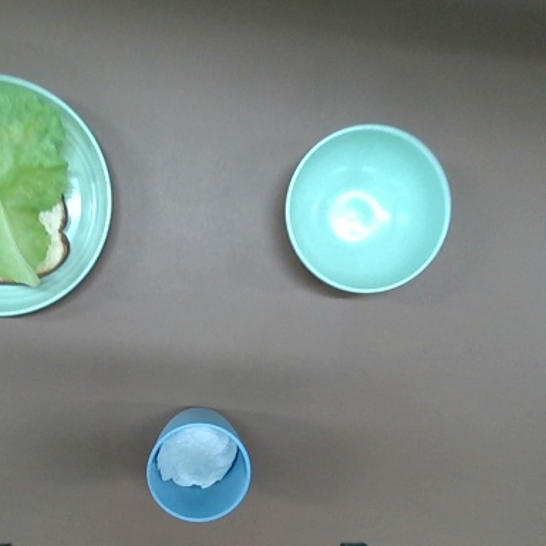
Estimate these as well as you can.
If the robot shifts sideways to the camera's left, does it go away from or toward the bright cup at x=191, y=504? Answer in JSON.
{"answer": "toward"}

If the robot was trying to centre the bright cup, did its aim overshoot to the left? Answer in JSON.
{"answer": "no"}

